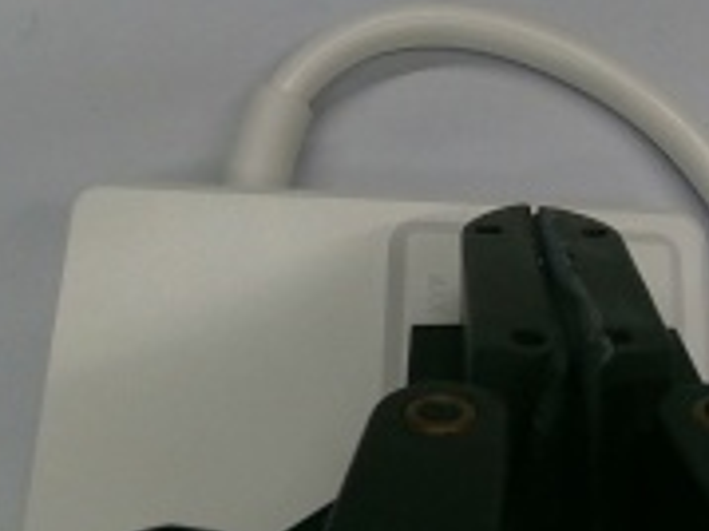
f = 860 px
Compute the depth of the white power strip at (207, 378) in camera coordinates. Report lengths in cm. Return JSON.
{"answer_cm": 11.2}
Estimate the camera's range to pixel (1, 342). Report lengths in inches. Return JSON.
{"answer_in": 5.5}
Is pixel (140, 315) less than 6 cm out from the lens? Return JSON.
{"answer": false}
